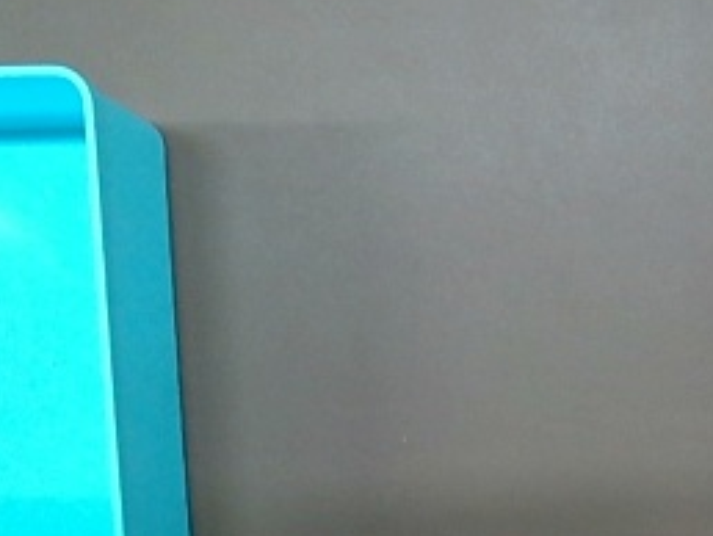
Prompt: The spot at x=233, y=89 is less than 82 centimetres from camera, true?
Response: yes

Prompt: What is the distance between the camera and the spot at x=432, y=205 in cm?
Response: 54.0 centimetres

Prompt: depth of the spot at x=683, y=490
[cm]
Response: 51.9 centimetres

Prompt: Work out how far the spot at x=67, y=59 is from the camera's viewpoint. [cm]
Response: 57.4 centimetres

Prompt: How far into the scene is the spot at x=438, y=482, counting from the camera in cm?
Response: 54.3 centimetres

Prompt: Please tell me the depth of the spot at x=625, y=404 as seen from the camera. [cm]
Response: 52.4 centimetres

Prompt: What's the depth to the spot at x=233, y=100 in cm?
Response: 55.8 centimetres

